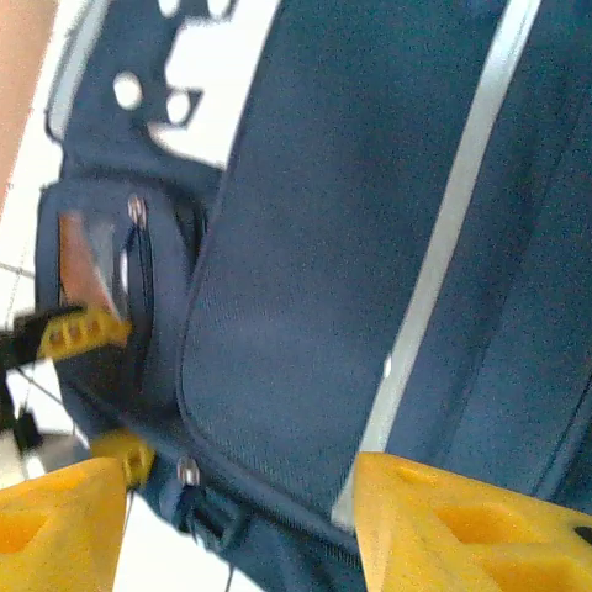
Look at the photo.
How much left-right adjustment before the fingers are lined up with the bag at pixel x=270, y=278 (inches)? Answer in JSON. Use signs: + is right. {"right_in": 0.6}
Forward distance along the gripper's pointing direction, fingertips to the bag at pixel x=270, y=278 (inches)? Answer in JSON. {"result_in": 4.6}
